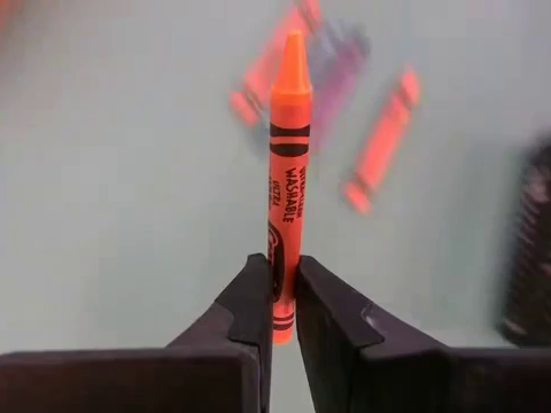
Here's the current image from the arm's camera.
<question>The spot at column 305, row 394 is how far from the camera? Answer in a sentence.</question>
<answer>The estimated depth of the spot at column 305, row 394 from the camera is 196 mm.</answer>
<question>Guess how far the orange crayon located at column 287, row 172 is from the lens. Answer in a sentence.</question>
<answer>The orange crayon located at column 287, row 172 sits 80 mm from the camera.</answer>
<question>Check the photo: how much farther is the spot at column 525, row 221 than the spot at column 61, row 274? Answer in a sentence.</question>
<answer>The front-to-back separation from the spot at column 61, row 274 back to the spot at column 525, row 221 is 86 mm.</answer>
<question>What is the distance between the camera and the spot at column 315, row 165? Answer in a sentence.</question>
<answer>From the look of it, the spot at column 315, row 165 is 210 mm from the camera.</answer>
<question>Is the spot at column 7, row 18 farther from the camera than the spot at column 235, row 337, or is it the other way around? Answer in a sentence.</question>
<answer>Given the spot at column 7, row 18 and the spot at column 235, row 337, the farther one from the lens is the spot at column 7, row 18.</answer>
